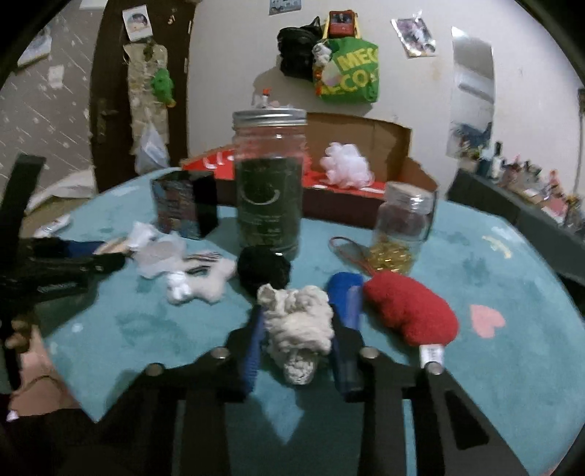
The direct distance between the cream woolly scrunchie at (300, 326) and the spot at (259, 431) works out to 5.6 centimetres.
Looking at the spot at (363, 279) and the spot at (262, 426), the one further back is the spot at (363, 279).
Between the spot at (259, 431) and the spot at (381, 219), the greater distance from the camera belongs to the spot at (381, 219).
